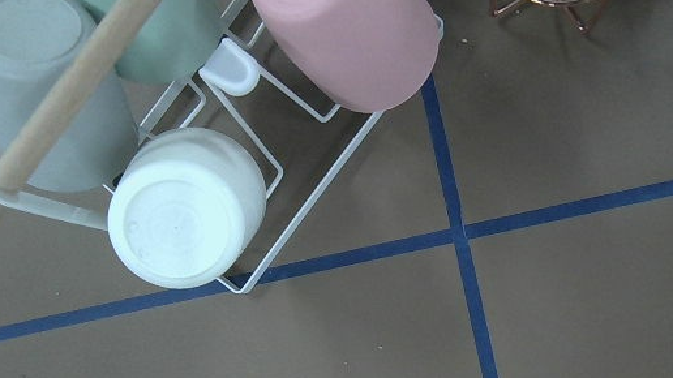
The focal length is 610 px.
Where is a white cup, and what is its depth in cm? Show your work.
Position in the image: (191, 197)
Edges: (126, 169), (244, 247)
Size in pixels = √((244 − 126)² + (247 − 169)²) = 141 px
Physical size ≈ 5.8 cm
Distance = focal length × physical size / size in pixels = 610 × 5.8 / 141 = 25.1 cm
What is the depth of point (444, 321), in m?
0.399
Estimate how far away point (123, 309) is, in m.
0.427
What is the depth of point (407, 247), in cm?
40.4
